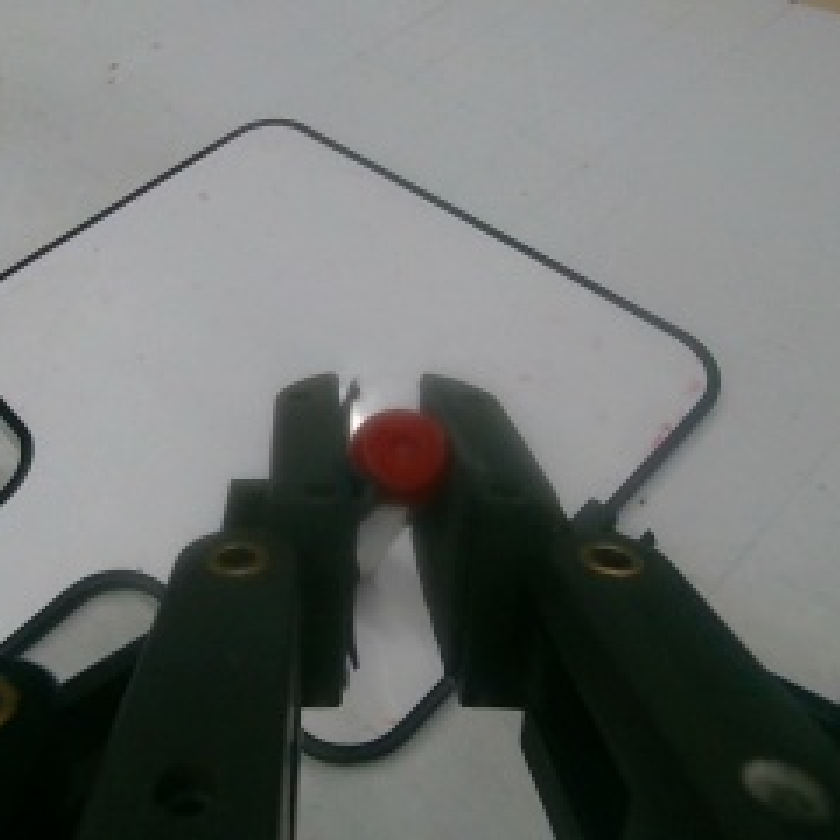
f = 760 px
<question>the red cap, width
Measure in inches.</question>
<answer>0.4in.</answer>
<question>If I'm looking through this camera, how far away is the red cap? Measure in inches.</question>
<answer>3.5in.</answer>
